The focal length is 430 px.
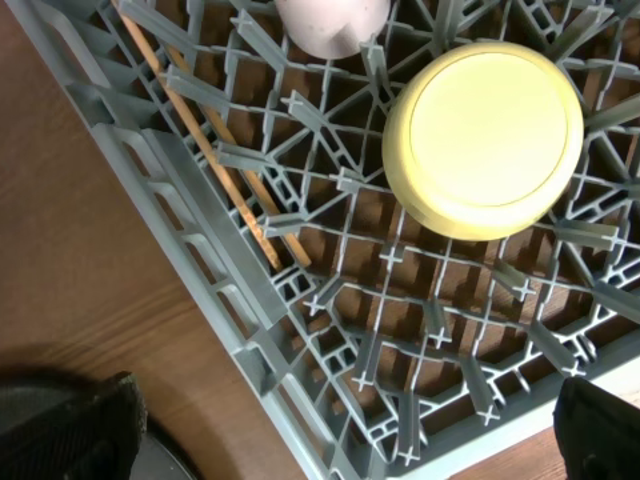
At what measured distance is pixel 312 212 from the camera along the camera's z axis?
1.079 feet

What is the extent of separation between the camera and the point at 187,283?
26.4cm

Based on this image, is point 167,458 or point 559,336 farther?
point 167,458

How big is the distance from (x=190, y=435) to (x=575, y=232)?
352 millimetres

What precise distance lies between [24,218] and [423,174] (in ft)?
1.19

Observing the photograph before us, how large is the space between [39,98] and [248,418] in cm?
33.2

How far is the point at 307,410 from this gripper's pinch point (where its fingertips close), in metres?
0.21

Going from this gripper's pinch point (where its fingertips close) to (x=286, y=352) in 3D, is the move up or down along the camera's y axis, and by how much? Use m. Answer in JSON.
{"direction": "down", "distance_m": 0.046}

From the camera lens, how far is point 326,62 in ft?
1.06

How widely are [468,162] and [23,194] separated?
386 millimetres

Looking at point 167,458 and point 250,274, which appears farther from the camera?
point 167,458

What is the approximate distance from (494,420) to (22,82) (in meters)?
0.48

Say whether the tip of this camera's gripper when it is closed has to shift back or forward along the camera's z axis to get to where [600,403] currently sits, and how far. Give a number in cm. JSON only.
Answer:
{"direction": "back", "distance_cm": 1.8}

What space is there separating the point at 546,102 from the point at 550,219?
0.366 ft

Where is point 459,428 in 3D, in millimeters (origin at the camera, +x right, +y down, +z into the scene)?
(109, 147, 331)

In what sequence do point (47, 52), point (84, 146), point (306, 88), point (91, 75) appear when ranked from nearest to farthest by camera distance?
point (47, 52), point (91, 75), point (306, 88), point (84, 146)

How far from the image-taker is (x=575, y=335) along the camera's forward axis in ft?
0.99

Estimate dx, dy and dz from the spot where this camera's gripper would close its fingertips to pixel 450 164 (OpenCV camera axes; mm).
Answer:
(65, -75, 136)

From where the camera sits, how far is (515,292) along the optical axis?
24.2 cm

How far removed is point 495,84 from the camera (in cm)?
22.2

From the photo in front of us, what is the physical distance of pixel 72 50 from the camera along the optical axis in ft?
0.96

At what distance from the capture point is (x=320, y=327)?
0.34 m

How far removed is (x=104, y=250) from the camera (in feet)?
1.28

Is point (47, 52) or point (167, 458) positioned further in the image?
point (167, 458)

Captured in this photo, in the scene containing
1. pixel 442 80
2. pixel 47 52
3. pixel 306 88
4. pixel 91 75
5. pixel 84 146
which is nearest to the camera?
pixel 442 80

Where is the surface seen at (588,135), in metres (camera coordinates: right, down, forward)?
(0.184, -0.072, 0.283)

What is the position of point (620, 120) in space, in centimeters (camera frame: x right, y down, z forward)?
(17.5, -7.0, 23.9)
